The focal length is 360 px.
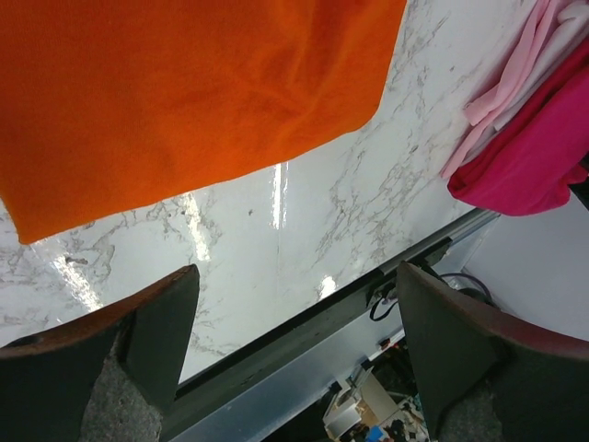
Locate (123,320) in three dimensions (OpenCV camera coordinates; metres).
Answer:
(-0.042, 0.023, 0.085)

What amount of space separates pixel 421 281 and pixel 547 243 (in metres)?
0.779

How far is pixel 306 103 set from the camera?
17.9cm

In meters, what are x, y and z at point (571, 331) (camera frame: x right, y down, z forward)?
(0.580, 0.233, 0.763)

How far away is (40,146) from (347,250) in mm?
352

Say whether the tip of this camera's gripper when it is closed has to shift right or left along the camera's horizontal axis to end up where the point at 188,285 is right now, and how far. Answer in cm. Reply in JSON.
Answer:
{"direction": "left", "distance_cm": 4.0}

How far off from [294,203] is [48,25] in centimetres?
21.8

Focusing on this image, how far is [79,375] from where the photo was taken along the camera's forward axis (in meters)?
0.068

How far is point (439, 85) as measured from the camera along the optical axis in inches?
12.36

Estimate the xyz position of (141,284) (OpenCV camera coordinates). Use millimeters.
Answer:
(-116, 44, 262)

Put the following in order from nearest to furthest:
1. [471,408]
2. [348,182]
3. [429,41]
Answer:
[471,408] → [429,41] → [348,182]

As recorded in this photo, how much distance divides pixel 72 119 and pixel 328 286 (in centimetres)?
39.4

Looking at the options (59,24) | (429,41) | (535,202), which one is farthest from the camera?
(535,202)

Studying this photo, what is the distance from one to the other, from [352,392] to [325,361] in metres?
0.459

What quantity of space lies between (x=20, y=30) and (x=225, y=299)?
0.279 m

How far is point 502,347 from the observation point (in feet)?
0.228

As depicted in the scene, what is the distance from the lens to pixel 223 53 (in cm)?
14.1

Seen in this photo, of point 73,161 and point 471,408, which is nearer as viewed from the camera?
point 471,408

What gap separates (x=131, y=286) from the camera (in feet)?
0.844

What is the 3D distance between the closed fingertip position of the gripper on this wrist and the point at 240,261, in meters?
0.176

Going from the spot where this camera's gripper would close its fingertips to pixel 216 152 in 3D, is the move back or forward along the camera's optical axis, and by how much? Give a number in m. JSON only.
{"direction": "forward", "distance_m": 0.028}

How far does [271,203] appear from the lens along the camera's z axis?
28.8 centimetres

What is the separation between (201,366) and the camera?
0.419 metres

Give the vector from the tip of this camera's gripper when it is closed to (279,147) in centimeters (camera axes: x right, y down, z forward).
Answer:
(-1.0, -6.0, 4.8)

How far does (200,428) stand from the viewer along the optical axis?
55.0cm

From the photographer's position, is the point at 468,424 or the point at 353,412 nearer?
the point at 468,424

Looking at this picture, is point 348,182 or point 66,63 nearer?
point 66,63
